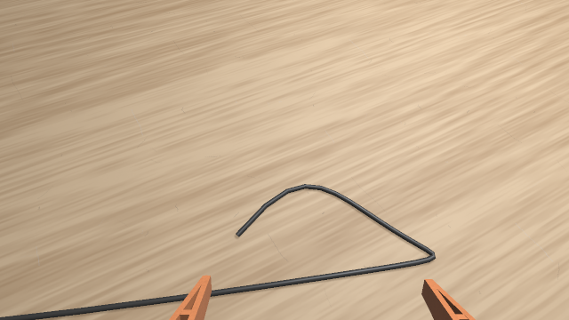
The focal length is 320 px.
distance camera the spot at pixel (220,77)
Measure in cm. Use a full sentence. Relative to the camera, the spot at pixel (220,77) sits at a depth of 31.2 cm.
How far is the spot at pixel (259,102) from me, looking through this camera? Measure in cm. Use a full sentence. From the viewpoint of this photo, the spot at pixel (259,102) is 29.7 cm away.
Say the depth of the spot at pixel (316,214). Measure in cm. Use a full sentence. Relative to the camera, the spot at pixel (316,214) sits at a depth of 24.2 cm.
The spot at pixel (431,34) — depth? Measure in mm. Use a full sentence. The depth of the spot at pixel (431,34) is 359 mm.
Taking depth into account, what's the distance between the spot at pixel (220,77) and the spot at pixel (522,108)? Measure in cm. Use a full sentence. The distance of the spot at pixel (220,77) from the spot at pixel (522,108) is about 29.1 cm.
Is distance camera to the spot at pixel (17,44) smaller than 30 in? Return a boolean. True
